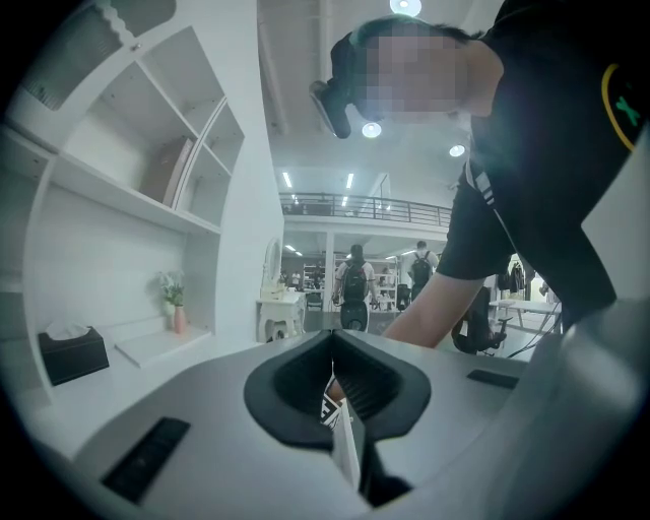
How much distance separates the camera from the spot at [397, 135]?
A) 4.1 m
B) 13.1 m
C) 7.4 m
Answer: A
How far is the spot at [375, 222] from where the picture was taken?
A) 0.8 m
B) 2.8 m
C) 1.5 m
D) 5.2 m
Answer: D
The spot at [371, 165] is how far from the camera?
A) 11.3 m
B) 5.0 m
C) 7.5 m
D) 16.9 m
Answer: B
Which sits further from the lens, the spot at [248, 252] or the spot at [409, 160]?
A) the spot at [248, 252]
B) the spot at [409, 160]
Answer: B
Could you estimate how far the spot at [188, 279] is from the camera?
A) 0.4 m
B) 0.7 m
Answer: B
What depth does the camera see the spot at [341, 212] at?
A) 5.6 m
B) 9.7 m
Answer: A
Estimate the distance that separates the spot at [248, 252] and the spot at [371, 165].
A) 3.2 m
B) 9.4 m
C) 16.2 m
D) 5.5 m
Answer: D
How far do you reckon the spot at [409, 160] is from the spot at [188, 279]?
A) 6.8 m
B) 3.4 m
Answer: A
